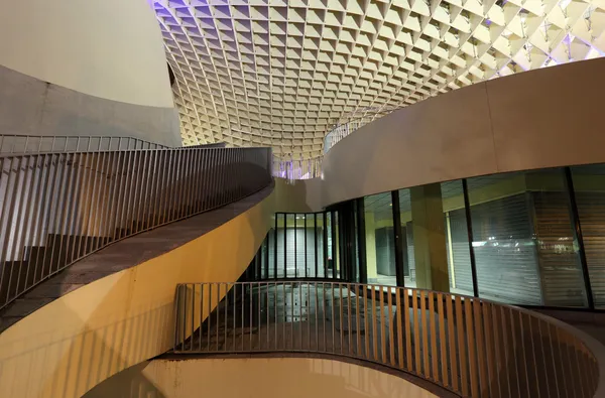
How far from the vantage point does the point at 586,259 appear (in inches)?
238

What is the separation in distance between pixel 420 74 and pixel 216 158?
1964 cm

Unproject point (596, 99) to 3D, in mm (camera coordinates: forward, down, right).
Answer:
(5699, -1889, 5563)

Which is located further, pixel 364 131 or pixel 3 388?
pixel 364 131

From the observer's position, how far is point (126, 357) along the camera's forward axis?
4.20m

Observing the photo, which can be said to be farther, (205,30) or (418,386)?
(205,30)

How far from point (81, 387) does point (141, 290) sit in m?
1.24

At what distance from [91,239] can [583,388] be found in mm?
6525

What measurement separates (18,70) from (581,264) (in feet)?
42.6

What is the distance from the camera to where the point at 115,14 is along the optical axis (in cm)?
1019

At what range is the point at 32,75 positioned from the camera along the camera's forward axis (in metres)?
7.26

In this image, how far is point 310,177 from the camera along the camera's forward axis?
15.0 m

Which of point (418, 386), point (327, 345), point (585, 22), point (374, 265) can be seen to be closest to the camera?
point (418, 386)

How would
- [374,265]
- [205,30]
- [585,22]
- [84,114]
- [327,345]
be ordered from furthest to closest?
[205,30]
[585,22]
[374,265]
[84,114]
[327,345]

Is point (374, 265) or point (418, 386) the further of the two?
point (374, 265)

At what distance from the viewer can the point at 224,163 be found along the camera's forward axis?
8492mm

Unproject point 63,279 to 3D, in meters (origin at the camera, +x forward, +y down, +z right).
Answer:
(4.04, 1.08, -3.22)

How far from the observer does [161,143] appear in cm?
1102

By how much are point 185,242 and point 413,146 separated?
5.92 m

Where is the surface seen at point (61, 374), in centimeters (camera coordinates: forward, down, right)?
(343, 200, -275)

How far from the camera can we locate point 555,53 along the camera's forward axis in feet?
58.2

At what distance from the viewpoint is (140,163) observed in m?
6.15

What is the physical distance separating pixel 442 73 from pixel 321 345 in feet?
74.7
